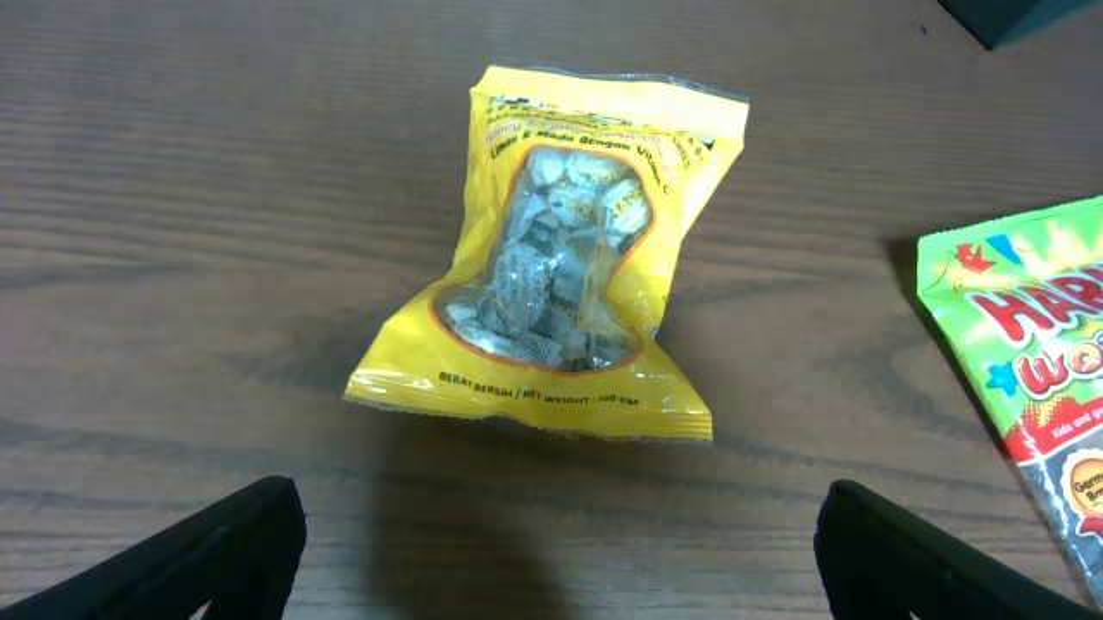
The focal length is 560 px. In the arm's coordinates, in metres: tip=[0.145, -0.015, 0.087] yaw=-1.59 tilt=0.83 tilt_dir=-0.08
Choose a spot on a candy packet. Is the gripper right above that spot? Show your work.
Candy packet: at (604, 152)
Spot straight below the gripper: (528, 518)
Gap right in the picture ≈ 0.020 m
Gap up in the picture ≈ 0.113 m
Picture right, in the arm's axes = (cos(yaw), sin(yaw)) = (cos(-1.59), sin(-1.59)) = (-0.019, -1.000)
Picture up, in the arm's axes = (-sin(yaw), cos(yaw)) = (1.000, -0.019)
Move = gap right × picture right + gap up × picture up = 0.020 × (-0.019, -1.000) + 0.113 × (1.000, -0.019) = (0.113, -0.022) m
Goal = tip + move = (0.145, -0.015) + (0.113, -0.022) = (0.258, -0.037) m
Distance to move = √(0.113² + (-0.022)²) = 0.115 m
Lined up (within 0.02 m)? 0.115 ≥ 0.02, so no
